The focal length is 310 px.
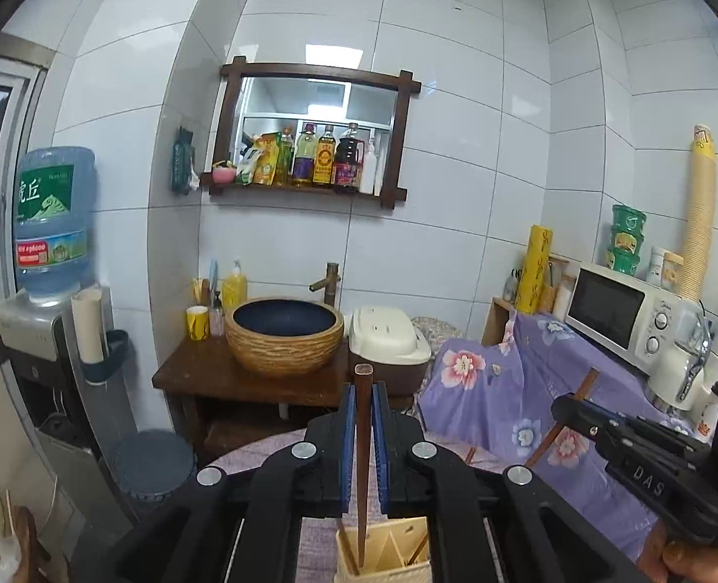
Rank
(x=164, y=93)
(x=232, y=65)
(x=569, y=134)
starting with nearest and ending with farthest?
(x=164, y=93) → (x=232, y=65) → (x=569, y=134)

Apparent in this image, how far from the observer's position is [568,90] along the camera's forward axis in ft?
3.142

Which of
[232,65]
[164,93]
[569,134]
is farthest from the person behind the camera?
[569,134]

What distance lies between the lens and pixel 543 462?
28.90 inches

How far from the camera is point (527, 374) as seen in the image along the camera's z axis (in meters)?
0.993

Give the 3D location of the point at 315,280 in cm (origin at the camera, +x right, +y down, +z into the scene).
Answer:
(-17.3, -4.5, 121.4)

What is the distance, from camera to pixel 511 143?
1149 millimetres

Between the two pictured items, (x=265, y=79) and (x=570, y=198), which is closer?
(x=265, y=79)

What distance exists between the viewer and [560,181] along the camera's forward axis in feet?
3.670

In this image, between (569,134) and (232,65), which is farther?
(569,134)

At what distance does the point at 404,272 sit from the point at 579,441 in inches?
36.02

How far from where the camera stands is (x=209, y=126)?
0.971 metres

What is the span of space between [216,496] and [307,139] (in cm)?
111.9

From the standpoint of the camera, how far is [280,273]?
1.187 m

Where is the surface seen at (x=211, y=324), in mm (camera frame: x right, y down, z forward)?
(-554, 117, 1055)

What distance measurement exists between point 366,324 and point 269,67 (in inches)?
40.67

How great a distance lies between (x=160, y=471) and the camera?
2.202 ft

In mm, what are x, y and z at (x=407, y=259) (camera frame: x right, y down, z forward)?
(197, -133, 1240)

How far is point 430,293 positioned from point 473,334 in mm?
319

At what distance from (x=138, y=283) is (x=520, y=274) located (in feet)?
4.784

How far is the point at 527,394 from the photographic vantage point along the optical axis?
962mm

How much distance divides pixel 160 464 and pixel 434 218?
134.7cm
